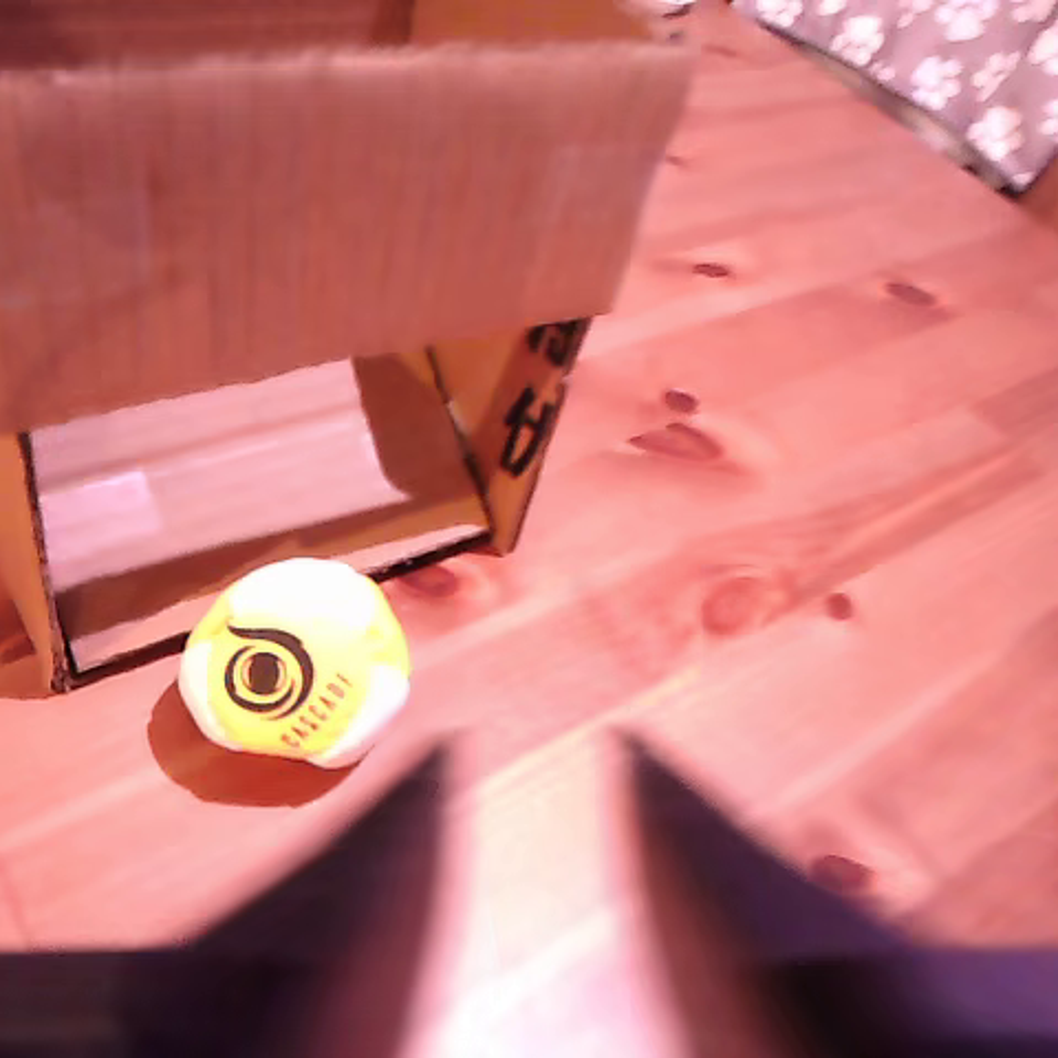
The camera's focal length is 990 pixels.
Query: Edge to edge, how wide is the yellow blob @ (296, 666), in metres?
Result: ~0.06 m
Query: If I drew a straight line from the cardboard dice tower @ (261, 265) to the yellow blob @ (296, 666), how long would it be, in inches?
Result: ~4 in
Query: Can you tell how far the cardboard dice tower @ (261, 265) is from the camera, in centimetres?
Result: ~20 cm
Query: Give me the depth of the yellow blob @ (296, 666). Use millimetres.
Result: ~246 mm
